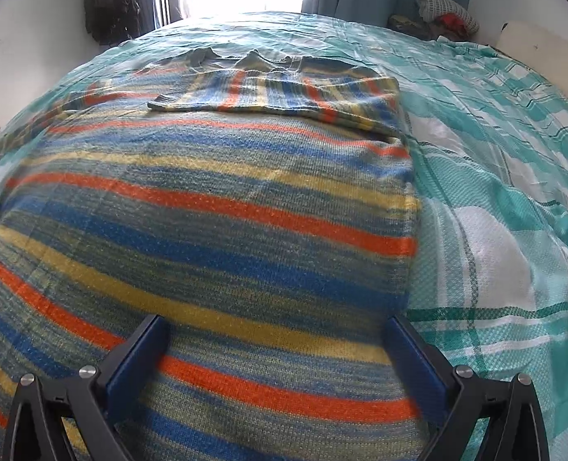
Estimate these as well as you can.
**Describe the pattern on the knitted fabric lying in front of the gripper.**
It has horizontal stripes running across it.

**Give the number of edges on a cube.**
12 edges

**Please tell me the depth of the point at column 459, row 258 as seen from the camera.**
About 108 millimeters

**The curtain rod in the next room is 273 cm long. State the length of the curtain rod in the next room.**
273 cm

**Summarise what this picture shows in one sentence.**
A robot gripper is positioned over a striped knitted garment spread out on a patterned bedspread.

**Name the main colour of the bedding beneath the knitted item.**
The bedding is mainly teal green with white areas.

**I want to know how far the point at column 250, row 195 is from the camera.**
About 119 millimeters

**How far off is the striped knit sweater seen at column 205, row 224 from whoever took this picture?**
About 107 millimeters

